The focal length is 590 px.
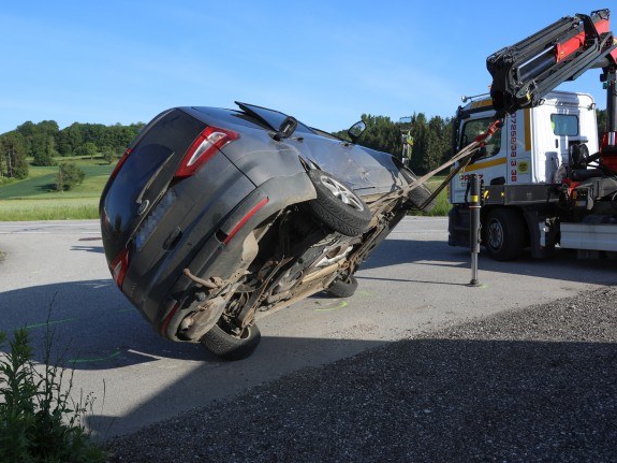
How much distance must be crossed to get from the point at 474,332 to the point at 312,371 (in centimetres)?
168

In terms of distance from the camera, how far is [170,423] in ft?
11.9

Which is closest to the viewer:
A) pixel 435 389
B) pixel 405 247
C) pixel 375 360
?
pixel 435 389

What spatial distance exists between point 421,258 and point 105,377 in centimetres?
735

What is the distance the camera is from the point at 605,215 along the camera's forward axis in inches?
372

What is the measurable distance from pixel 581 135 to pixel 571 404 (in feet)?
27.3

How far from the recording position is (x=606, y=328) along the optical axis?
17.4ft

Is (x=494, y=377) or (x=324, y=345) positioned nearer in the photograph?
(x=494, y=377)

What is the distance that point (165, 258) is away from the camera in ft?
12.9

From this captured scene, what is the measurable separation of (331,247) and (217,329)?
1146 mm

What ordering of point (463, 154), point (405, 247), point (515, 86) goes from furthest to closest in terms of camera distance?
point (405, 247), point (515, 86), point (463, 154)

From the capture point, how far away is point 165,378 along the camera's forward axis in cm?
459

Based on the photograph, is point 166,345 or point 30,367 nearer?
point 30,367

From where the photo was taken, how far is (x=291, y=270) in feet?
15.1

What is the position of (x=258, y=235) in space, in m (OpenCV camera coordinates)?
(-0.35, 0.03, 4.05)

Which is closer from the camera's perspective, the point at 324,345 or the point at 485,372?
the point at 485,372

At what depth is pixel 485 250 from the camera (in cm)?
1177

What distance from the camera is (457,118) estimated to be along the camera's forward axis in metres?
11.7

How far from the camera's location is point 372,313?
21.2ft

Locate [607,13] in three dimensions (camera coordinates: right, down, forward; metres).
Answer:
(4.87, -3.55, 9.65)

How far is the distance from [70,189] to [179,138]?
71.9 metres

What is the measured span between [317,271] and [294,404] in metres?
1.71

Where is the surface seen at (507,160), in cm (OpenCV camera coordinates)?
(354, -126, 1053)
